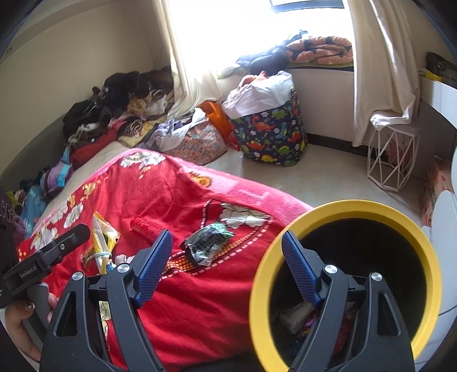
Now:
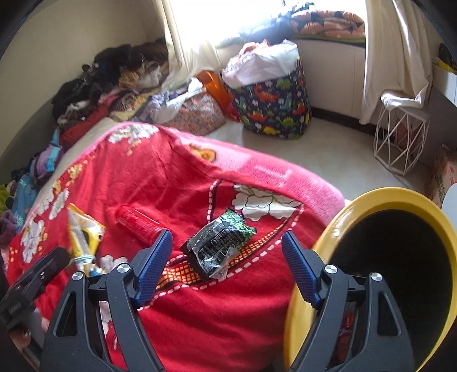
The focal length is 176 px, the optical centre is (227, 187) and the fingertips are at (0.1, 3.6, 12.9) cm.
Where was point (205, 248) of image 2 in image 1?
[197, 245]
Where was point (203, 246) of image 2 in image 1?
[196, 243]
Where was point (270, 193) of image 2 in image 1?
[247, 208]
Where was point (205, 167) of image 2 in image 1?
[201, 190]
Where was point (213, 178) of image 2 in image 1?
[207, 198]
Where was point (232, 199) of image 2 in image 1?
[220, 213]
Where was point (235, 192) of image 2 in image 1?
[221, 208]
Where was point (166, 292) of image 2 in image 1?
[167, 276]
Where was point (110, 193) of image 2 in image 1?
[125, 208]
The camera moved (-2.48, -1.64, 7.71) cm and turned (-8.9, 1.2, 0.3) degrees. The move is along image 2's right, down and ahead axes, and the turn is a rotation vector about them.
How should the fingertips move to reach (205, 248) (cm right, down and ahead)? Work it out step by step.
In image 1: (197, 245)
Lens distortion: small
With the camera's turn undone = (197, 245) rotated by (8.9, -1.2, -0.3) degrees = (195, 216)
Parallax in y = 216 - 248 = -32 px
Pixels from centre = 216 - 187 = 29 px
Depth = (focal length * move down - pixels from centre * move ahead) / parallax = (176 * (-1.64) - 29 * 7.71) / (-32) = (-288.64 - 223.59) / (-32) = -512.23 / (-32) = 16.0 cm
Right of the camera ≈ -2.1 cm
Down from the camera ≈ 5.8 cm
From the fingertips = (right, down, depth) - fingertips = (-2.1, 5.8, 16.0) - (0.1, 3.6, 12.9) = (-2.2, 2.2, 3.1) cm
Would the fingertips close on that exact spot? no
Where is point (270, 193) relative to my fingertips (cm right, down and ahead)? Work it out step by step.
In image 1: (247, 208)
Lens distortion: small
With the camera's turn undone = (247, 208) rotated by (8.9, -1.2, -0.3) degrees = (243, 180)
Parallax in x = 243 - 270 = -27 px
Pixels from centre = 243 - 227 = 16 px
Depth = (focal length * move right - pixels from centre * move ahead) / parallax = (176 * (-2.48) - 16 * 7.71) / (-27) = (-436.48 - 123.36) / (-27) = -559.84 / (-27) = 20.7 cm
Right of the camera = (x - centre x) * depth / focal length = (270 - 227) * 20.7 / 176 = 5.1 cm
Down from the camera = (y - centre y) * depth / focal length = (193 - 187) * 20.7 / 176 = 0.7 cm
From the fingertips = (right, down, depth) - fingertips = (5.1, 0.7, 20.7) - (0.1, 3.6, 12.9) = (5.0, -2.9, 7.8) cm
Would the fingertips close on that exact spot? no
